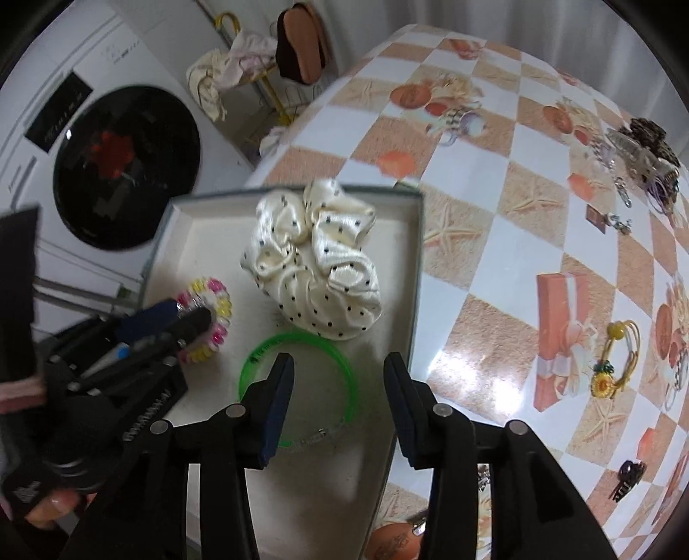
Prompt: Looking at this photo's reflection in a mirror, which side of the picture is the checkered cloth located at (x=506, y=201) on, left or right?
(A) left
(B) right
Response: (A) left

Prompt: Could the gripper sweep through the whole left half of the photo and hit the part of the checkered cloth located at (x=506, y=201)?
(A) yes
(B) no
Response: (B) no

